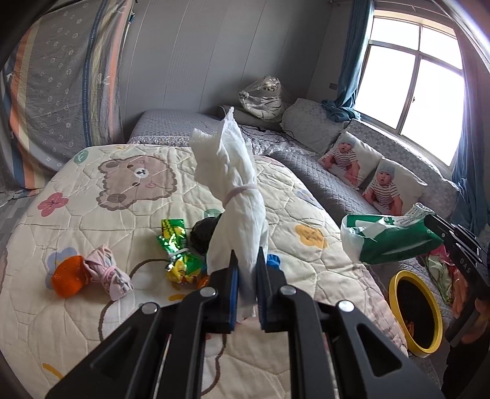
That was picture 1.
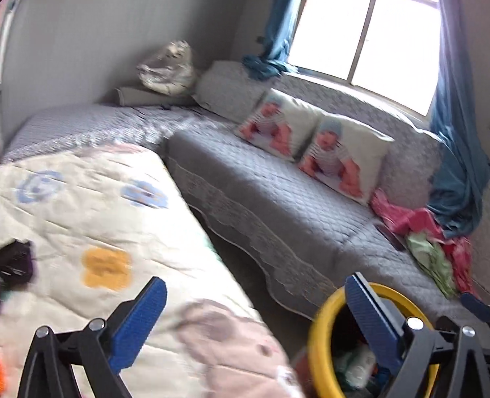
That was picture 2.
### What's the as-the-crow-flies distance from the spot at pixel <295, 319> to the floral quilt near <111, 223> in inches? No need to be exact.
Just about 28 in.

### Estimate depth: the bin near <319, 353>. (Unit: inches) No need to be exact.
I'd say 8 in.

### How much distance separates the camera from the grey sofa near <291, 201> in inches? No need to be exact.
Close to 28 in.

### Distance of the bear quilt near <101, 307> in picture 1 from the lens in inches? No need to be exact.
The camera is 6 in from the bear quilt near <101, 307> in picture 1.

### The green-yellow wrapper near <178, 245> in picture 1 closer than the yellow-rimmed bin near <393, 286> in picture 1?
Yep.

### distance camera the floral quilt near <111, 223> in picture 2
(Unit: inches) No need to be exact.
About 10 in from the camera.

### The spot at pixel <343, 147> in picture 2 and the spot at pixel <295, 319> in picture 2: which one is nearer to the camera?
The spot at pixel <295, 319> in picture 2, it seems.

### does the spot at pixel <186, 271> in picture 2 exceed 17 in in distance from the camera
Nope.

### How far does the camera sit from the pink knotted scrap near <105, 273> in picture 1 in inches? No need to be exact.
About 6 in from the camera.

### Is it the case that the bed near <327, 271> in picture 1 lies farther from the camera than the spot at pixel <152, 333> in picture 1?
Yep.

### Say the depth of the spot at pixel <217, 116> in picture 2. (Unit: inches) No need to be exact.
Close to 65 in.

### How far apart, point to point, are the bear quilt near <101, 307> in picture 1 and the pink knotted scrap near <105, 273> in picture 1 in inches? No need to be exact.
Approximately 2 in.

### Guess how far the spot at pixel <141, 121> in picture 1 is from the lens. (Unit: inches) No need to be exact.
It's roughly 46 in from the lens.

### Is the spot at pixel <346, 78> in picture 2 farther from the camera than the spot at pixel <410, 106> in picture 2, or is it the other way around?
The spot at pixel <346, 78> in picture 2 is farther.

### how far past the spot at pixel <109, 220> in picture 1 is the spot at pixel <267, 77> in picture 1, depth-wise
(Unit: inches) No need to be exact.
Approximately 51 in.

